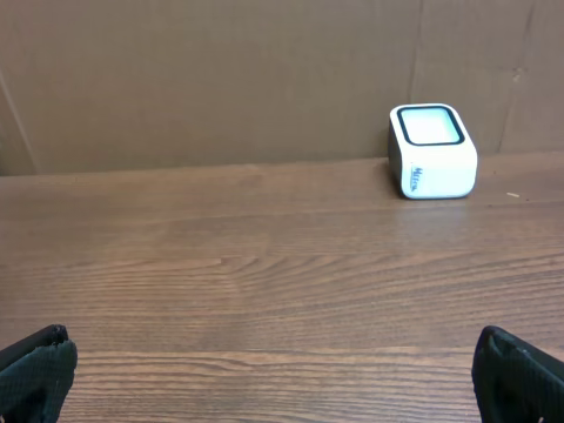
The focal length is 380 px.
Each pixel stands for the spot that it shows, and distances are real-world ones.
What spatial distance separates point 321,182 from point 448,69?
0.244 meters

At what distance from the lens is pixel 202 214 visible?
489mm

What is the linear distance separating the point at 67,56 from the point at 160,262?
392mm

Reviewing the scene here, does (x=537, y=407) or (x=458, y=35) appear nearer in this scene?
(x=537, y=407)

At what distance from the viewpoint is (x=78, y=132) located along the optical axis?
0.626 m

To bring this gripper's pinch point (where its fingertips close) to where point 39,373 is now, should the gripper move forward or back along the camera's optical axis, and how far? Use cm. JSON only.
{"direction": "back", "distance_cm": 2.1}

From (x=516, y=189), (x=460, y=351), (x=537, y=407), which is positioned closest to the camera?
(x=537, y=407)

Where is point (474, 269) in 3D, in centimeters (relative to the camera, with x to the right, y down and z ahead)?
(18.3, 5.6, 37.4)

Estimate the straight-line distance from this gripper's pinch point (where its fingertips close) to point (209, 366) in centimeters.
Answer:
21.7

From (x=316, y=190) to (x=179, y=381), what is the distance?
319mm

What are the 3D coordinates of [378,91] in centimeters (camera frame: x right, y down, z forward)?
(14.3, -17.9, 57.7)

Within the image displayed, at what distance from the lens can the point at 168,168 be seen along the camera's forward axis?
25.71 inches

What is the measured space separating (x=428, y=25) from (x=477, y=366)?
549 mm

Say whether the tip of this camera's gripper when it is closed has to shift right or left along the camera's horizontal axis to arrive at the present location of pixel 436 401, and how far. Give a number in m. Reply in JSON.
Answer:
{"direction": "right", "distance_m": 0.110}

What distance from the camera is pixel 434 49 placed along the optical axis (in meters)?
0.546

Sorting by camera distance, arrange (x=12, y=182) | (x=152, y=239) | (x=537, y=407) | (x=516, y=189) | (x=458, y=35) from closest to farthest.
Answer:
(x=537, y=407) < (x=152, y=239) < (x=516, y=189) < (x=458, y=35) < (x=12, y=182)

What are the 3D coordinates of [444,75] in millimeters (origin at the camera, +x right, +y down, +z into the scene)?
(234, -196, 565)

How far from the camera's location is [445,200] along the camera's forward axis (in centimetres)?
49.0

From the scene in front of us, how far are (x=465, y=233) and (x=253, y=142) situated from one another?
0.345 metres

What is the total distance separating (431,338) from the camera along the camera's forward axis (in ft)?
1.000

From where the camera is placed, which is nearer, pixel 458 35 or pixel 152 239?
pixel 152 239

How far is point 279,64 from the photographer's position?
0.561 meters

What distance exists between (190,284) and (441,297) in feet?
0.757

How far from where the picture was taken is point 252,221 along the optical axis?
18.47 inches

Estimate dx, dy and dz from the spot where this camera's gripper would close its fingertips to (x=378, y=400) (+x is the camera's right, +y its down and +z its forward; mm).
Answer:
(72, 94, 167)

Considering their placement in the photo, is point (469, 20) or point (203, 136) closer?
point (469, 20)

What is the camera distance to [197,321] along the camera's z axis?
12.92 inches
